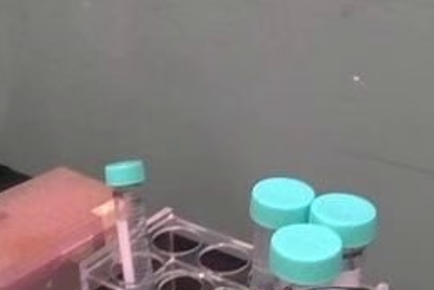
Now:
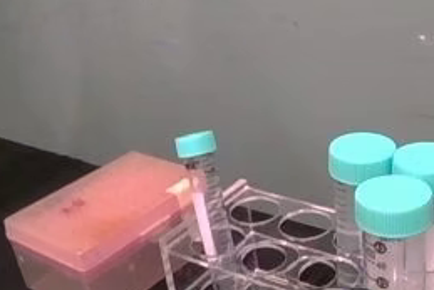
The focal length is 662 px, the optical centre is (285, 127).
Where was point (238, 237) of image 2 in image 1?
[158, 265]
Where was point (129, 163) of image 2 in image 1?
[57, 179]
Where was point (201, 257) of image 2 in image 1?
[119, 283]
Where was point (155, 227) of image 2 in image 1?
[77, 246]
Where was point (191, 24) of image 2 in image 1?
[133, 39]
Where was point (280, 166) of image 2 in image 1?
[208, 188]
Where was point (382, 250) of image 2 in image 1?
out of view
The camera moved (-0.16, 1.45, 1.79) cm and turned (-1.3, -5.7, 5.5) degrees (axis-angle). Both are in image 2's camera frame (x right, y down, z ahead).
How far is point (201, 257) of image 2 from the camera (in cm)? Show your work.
Same point in image 1: (119, 283)
Lens distortion: small
Without the rotation = (119, 283) rotated by (1.3, 5.7, -5.5) degrees = (203, 276)
Shift in y = 276 - 257 = 19 px
Pixels from centre = 276 - 127 = 149 px
Depth = (focal length * move down - pixels from centre * move ahead) / shift = (662 * 1.45 - 149 * 1.79) / 19 = (959.9 - 266.71) / 19 = 693.19 / 19 = 36.5 cm
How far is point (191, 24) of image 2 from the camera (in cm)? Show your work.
Same point in image 1: (133, 39)
Lens distortion: small
Without the rotation = (133, 39) rotated by (1.3, 5.7, -5.5) degrees = (192, 37)
Shift in y = 37 - 24 = 13 px
Pixels from centre = 37 - 127 = -90 px
Depth = (focal length * move down - pixels from centre * move ahead) / shift = (662 * 1.45 - (-90) * 1.79) / 13 = (959.9 - (-161.1)) / 13 = 1121 / 13 = 86.2 cm
